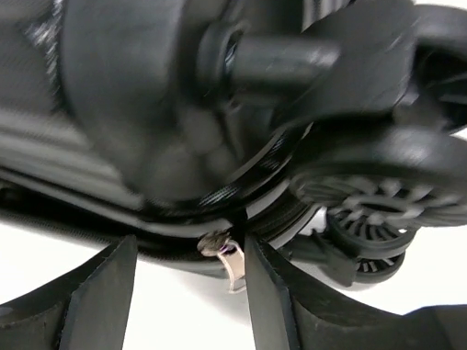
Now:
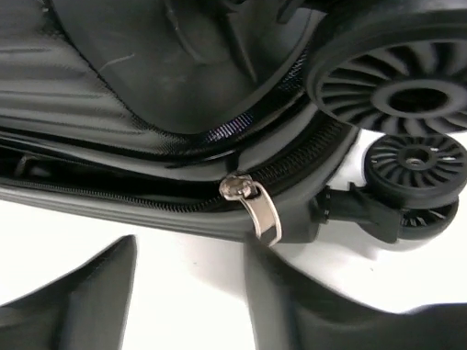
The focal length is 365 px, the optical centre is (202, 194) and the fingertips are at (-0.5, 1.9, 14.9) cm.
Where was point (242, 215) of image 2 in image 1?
[218, 265]
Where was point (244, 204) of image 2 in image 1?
[219, 258]
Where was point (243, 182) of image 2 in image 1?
[221, 241]
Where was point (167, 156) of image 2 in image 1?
[154, 215]
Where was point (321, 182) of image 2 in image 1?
[288, 238]
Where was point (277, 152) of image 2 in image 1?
[254, 215]
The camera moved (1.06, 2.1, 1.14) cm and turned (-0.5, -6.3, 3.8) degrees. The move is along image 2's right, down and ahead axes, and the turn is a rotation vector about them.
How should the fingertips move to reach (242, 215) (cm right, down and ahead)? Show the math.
Match in image 1: (218, 265)
Lens distortion: small
Without the rotation = (218, 265) rotated by (0.5, 6.3, -3.8) degrees = (263, 260)
Disparity in y = 260 − 215 = 45 px
Pixels from centre = 260 − 194 = 66 px
Depth = (focal length × move down − pixels from centre × move ahead) ÷ disparity = (365 × 2.1 − 66 × 1.14) ÷ 45 = (766.5 − 75.24) ÷ 45 = 691.26 ÷ 45 = 15.4 cm
Right of the camera = (x − centre x) × depth ÷ focal length = (242 − 202) × 15.4 ÷ 365 = 1.7 cm
Down from the camera = (y − centre y) × depth ÷ focal length = (215 − 194) × 15.4 ÷ 365 = 0.9 cm
Offset = (right, down, depth) − fingertips = (1.7, 0.9, 15.4) − (-0.5, 1.9, 14.9) = (2.2, -1.0, 0.5) cm
If I closed now, would that point be between the fingertips? maybe
